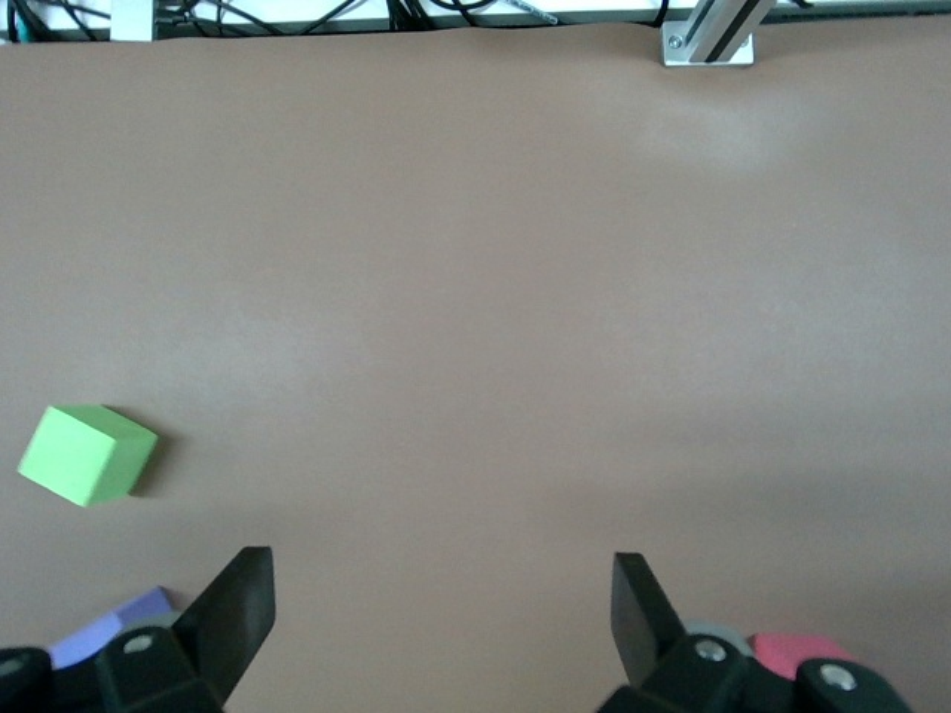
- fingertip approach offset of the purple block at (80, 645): 26 cm
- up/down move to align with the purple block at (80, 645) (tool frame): down: 18 cm
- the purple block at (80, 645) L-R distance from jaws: left: 30 cm
